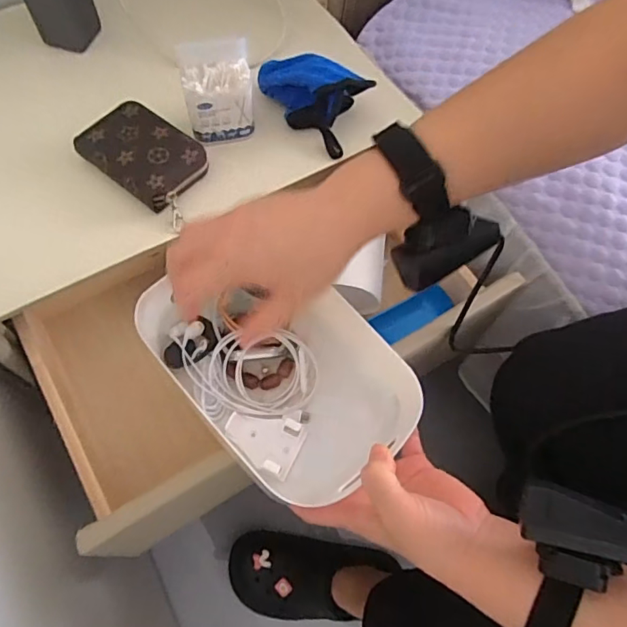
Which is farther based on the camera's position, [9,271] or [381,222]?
[9,271]

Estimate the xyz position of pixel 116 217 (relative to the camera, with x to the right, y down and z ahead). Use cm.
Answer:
(-19.1, -9.3, 49.6)

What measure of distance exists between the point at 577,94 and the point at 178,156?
0.337 metres

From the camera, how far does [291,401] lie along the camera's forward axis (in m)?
0.428

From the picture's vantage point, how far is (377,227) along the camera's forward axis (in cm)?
32.9

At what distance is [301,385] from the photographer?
1.403 ft

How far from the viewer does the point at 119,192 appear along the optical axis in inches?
20.01

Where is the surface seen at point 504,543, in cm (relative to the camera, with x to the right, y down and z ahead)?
(12.3, 14.8, 33.0)

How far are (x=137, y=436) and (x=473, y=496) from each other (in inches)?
13.55

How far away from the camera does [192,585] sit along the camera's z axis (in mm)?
801

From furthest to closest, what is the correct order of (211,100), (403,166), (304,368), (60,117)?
(60,117)
(211,100)
(304,368)
(403,166)

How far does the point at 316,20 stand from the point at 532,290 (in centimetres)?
40.1

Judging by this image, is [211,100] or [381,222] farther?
[211,100]

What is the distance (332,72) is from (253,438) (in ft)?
1.162

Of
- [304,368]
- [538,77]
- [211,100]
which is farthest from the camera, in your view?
[211,100]

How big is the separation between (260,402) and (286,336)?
0.190 feet

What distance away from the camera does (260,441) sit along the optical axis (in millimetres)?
411

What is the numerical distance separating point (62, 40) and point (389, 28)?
377 millimetres

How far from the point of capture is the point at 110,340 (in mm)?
561

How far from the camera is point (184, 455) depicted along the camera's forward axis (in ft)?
1.760

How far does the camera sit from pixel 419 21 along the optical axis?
595 millimetres

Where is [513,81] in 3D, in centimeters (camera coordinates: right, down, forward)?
(12.3, -14.2, 31.4)

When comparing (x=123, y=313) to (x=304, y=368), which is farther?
(x=123, y=313)
